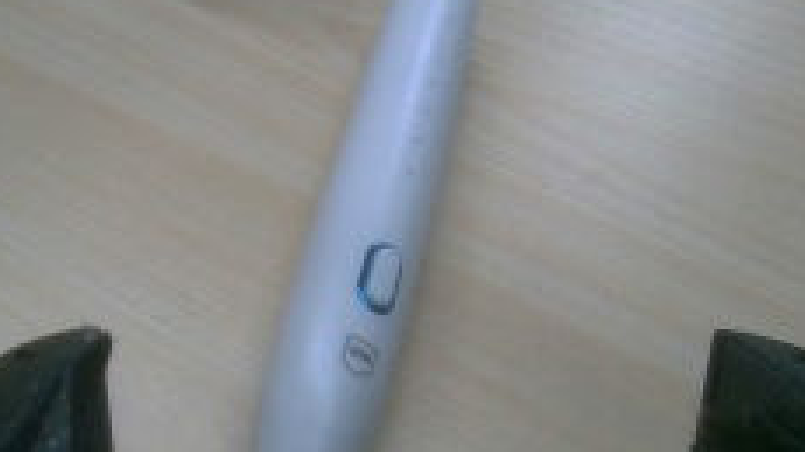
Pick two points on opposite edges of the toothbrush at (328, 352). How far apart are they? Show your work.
Real size ≈ 2.3 cm
Opposite edges: (281, 340), (393, 370)
Size in the image = √((393 - 281)² + (370 - 340)²) = 116 px
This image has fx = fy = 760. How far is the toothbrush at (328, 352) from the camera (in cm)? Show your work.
Depth = focal length × real size / size in the image = 760 × 2.3 / 116 = 15.1 cm
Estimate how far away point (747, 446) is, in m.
0.084
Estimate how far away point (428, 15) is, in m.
0.201
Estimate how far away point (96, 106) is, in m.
0.211
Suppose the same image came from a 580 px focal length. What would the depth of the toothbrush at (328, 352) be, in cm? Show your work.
Depth = focal length × real size / size in the image = 580 × 2.3 / 116 = 11.5 cm
